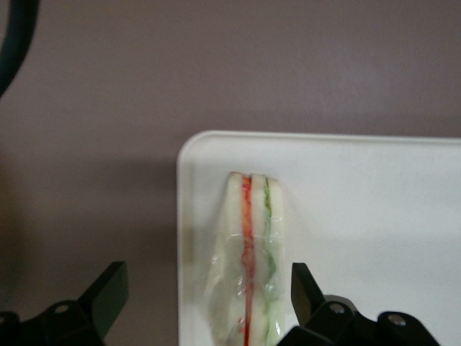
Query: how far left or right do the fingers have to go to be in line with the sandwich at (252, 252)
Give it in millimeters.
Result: right by 28mm
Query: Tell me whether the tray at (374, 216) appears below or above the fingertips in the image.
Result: above
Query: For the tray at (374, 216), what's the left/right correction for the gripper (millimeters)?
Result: right by 149mm
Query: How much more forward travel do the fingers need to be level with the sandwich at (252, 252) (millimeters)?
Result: 58mm
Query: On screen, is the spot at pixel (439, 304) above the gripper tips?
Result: no
